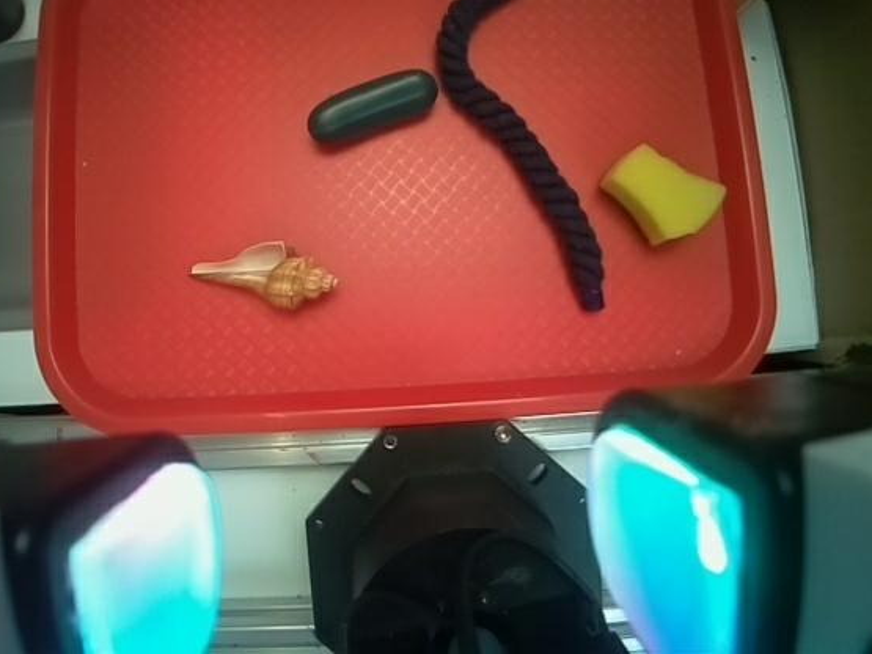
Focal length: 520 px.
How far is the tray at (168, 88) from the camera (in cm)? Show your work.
Real size ≈ 41.7 cm
Edges: (34, 180), (754, 141)
Size in the image = √((754 − 34)² + (180 − 141)²) = 721 px
Distance = focal length × real size ÷ size in the image = 520 × 41.7 ÷ 721 = 30.1 cm
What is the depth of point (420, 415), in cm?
27.4
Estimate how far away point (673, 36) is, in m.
0.313
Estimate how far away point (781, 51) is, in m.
0.320
